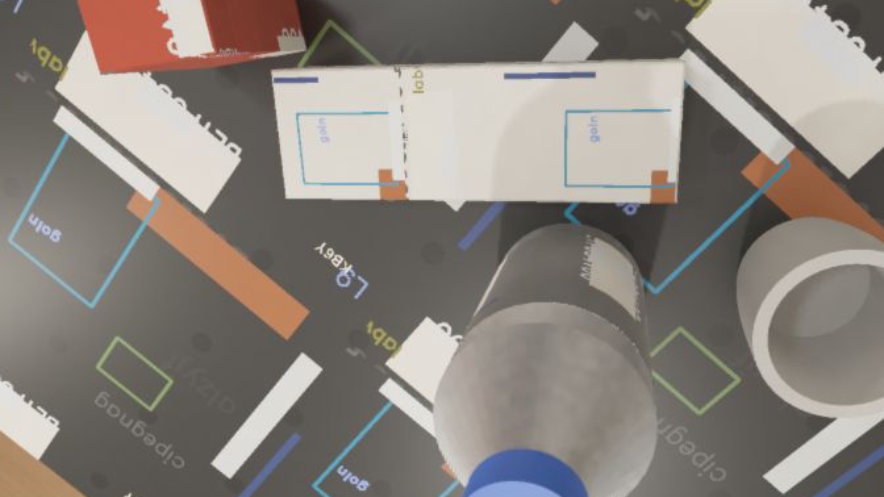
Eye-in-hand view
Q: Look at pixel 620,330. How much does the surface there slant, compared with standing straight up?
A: 0°
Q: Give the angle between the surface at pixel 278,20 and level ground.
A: 90°
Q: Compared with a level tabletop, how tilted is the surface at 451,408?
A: 59°
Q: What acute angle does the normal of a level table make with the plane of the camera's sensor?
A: 69°
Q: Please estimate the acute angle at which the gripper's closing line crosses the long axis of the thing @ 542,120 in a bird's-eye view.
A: 2°
